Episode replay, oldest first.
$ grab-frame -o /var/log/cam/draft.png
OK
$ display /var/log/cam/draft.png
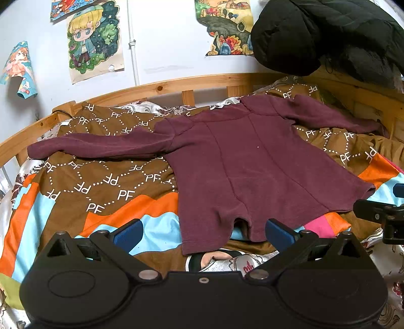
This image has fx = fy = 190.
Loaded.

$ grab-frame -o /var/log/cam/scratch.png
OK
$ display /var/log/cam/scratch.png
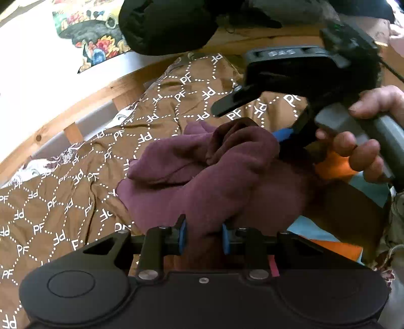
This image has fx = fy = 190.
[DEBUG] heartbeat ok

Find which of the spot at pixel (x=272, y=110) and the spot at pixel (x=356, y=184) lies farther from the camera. spot at pixel (x=272, y=110)
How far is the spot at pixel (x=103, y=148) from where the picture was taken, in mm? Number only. 403
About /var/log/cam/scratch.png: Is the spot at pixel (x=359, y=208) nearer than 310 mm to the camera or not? Yes.
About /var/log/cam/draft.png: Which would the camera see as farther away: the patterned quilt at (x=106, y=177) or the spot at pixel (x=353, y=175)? patterned quilt at (x=106, y=177)
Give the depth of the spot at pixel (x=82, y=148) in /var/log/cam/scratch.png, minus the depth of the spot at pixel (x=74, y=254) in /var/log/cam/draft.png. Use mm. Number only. 372
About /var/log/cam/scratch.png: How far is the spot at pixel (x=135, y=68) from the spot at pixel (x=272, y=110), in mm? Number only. 546
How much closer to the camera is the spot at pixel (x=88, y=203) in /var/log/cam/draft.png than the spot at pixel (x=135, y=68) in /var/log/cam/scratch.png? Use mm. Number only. 276
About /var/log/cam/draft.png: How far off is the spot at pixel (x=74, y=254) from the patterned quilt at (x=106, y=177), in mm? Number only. 371
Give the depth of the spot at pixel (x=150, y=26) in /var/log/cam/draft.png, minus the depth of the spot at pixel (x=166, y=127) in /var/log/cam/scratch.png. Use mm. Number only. 171
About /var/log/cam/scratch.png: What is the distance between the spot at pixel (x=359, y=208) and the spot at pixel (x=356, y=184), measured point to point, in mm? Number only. 33
